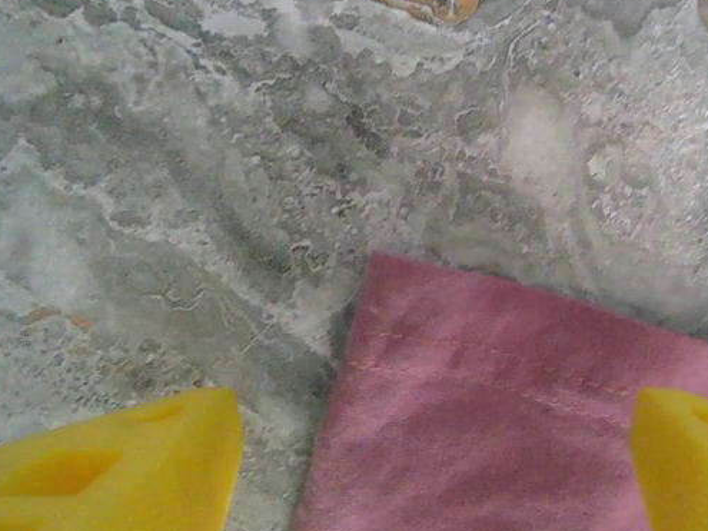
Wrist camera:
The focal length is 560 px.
What's the approach-axis offset to the maroon cloth at (472, 432) from the fingertips, in cm?
1.5
Before approaching the maroon cloth at (472, 432), how far must I move horizontally and vertically to be lined up, in cm? Count left and down as positive.
(-0.8, +1.9)
